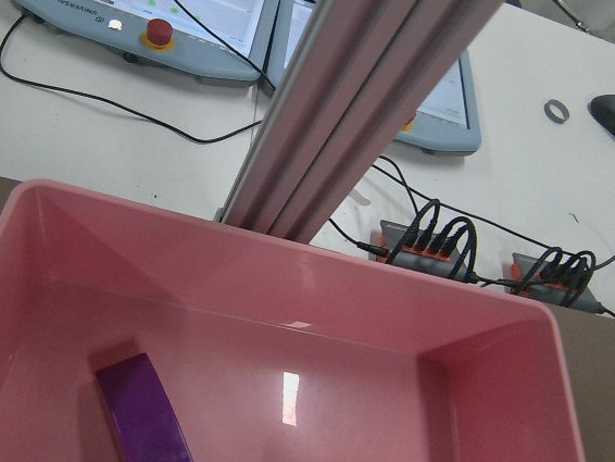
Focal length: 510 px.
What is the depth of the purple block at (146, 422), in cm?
25.9
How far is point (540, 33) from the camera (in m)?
0.947
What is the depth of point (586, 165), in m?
0.771
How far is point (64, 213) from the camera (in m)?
0.272
